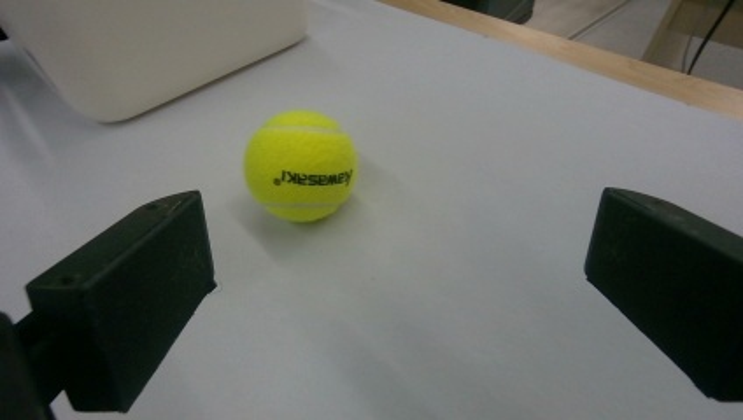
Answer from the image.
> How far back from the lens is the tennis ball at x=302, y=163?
20.0 centimeters or so.
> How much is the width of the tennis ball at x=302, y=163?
Around 6.3 centimeters, I'd say.
